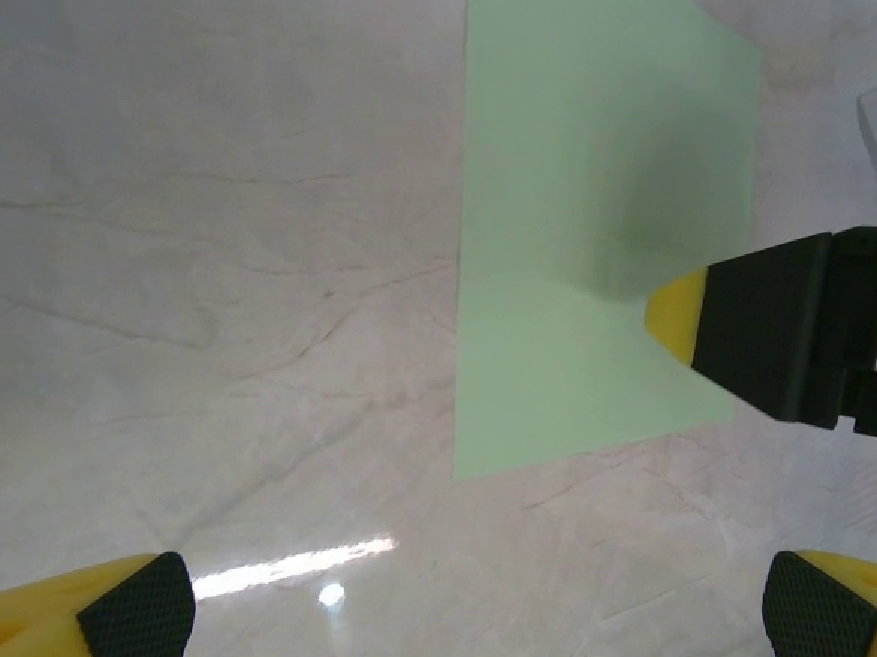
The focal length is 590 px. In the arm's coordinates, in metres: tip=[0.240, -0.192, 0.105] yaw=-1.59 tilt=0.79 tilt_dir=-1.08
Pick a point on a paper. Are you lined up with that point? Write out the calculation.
Paper: pixel (614, 108)
Spot straight below the gripper: (257, 467)
Offset right in the picture ≈ 0.148 m
Offset up in the picture ≈ 0.122 m
Picture right, in the arm's axes = (cos(yaw), sin(yaw)) = (cos(-1.59), sin(-1.59)) = (-0.019, -1.000)
Picture up, in the arm's axes = (-sin(yaw), cos(yaw)) = (1.000, -0.019)
Move = offset right · picture right + offset up · picture up = 0.148 · (-0.019, -1.000) + 0.122 · (1.000, -0.019) = (0.119, -0.150) m
Goal = tip + move = (0.240, -0.192) + (0.119, -0.150) = (0.359, -0.342) m
Distance to move = √(0.119² + (-0.150)²) = 0.191 m
Lined up (within 0.02 m)? 0.191 ≥ 0.02, so no
